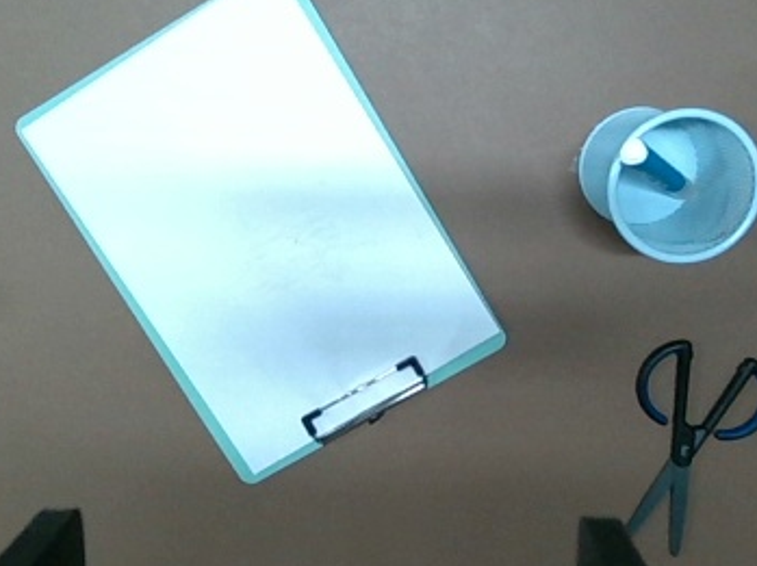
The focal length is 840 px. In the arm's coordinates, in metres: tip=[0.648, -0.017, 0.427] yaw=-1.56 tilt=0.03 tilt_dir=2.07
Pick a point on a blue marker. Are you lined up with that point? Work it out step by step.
Blue marker: pixel (664, 165)
Where the gripper would land: (390, 236)
Error right in the image ≈ 0.167 m
Error up in the image ≈ 0.051 m
Image right, in the arm's axes = (cos(yaw), sin(yaw)) = (cos(-1.56), sin(-1.56)) = (0.011, -1.000)
Image up, in the arm's axes = (-sin(yaw), cos(yaw)) = (1.000, 0.011)
Move = error right * image right + error up * image up = 0.167 * (0.011, -1.000) + 0.051 * (1.000, 0.011) = (0.053, -0.166) m
Goal = tip + move = (0.648, -0.017) + (0.053, -0.166) = (0.701, -0.183) m
Length of the move = sqrt(0.053^2 + (-0.166)^2) = 0.174 m
Lined up (within 0.02 m)? 0.174 >= 0.02, so no
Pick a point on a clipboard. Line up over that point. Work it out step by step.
Clipboard: pixel (257, 217)
Where the gripper would land: (390, 236)
Error right in the image ≈ -0.094 m
Error up in the image ≈ 0.014 m
Image right, in the arm's axes = (cos(yaw), sin(yaw)) = (cos(-1.56), sin(-1.56)) = (0.011, -1.000)
Image up, in the arm's axes = (-sin(yaw), cos(yaw)) = (1.000, 0.011)
Move = error right * image right + error up * image up = -0.094 * (0.011, -1.000) + 0.014 * (1.000, 0.011) = (0.013, 0.094) m
Goal = tip + move = (0.648, -0.017) + (0.013, 0.094) = (0.661, 0.077) m
Length of the move = sqrt(0.013^2 + 0.094^2) = 0.095 m
Already lined up (within 0.02 m)? 0.095 >= 0.02, so no
